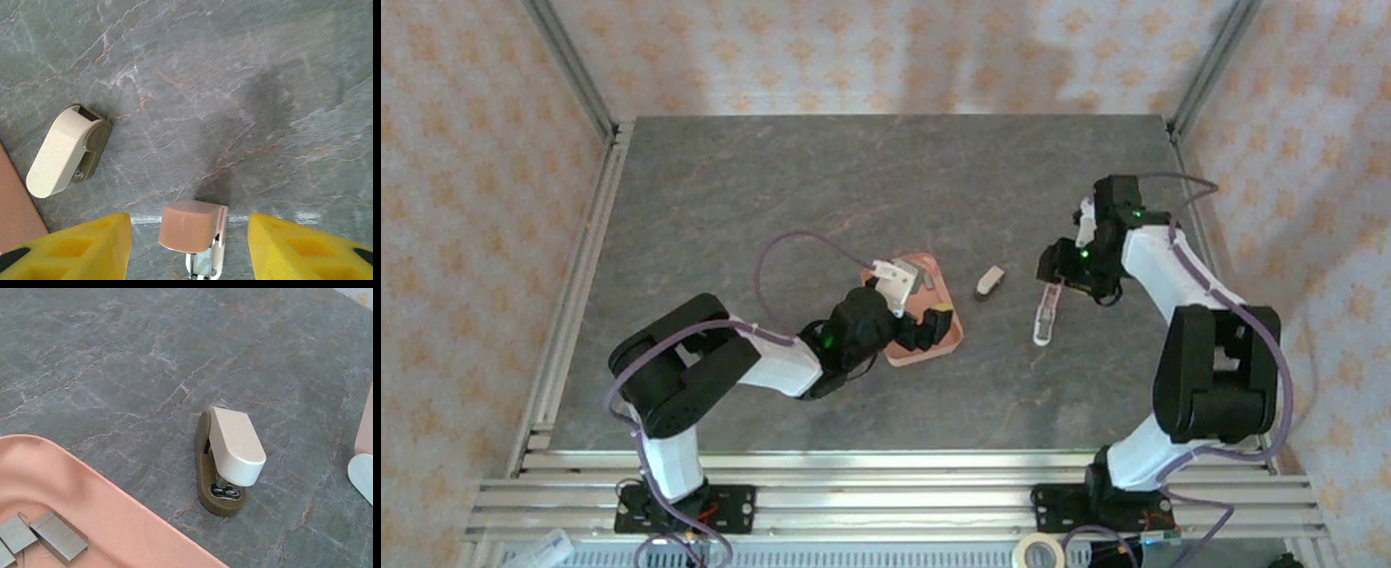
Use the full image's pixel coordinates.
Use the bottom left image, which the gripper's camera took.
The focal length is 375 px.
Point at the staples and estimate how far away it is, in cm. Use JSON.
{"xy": [28, 541], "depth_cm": 16.8}
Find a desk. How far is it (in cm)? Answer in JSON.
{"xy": [99, 337], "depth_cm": 30.9}
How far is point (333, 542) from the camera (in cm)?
21.4
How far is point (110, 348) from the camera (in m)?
0.30
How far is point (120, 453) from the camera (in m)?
0.23
